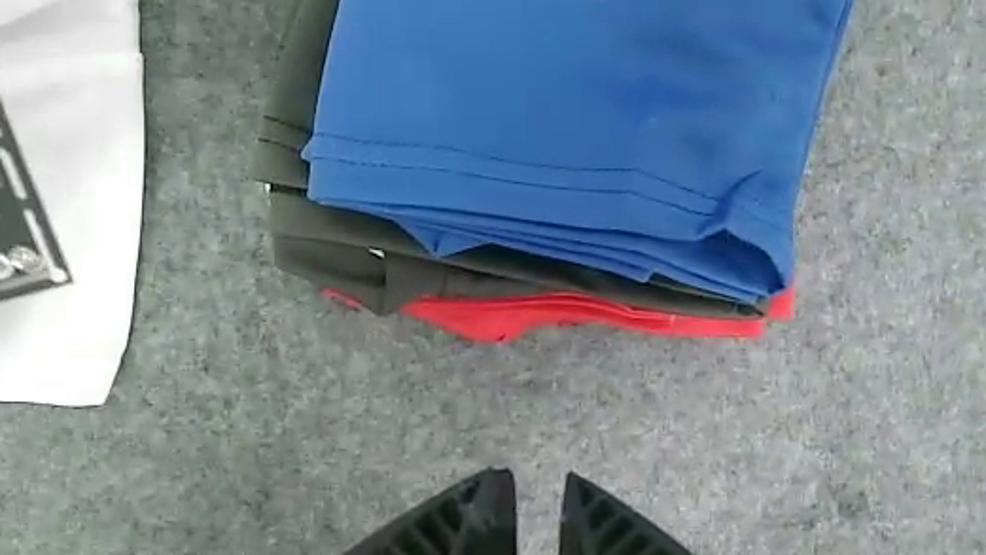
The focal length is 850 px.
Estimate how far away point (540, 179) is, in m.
0.232
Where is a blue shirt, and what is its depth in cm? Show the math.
Position in the image: (589, 72)
Edge pixels: (334, 30), (821, 100)
Span in pixels = sqrt((821 - 334)^2 + (100 - 30)^2) = 492 px
True span: about 14.2 cm
Depth = focal length * true span / span in pixels = 850 * 14.2 / 492 = 24.5 cm
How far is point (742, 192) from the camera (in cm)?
24.5
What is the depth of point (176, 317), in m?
0.264
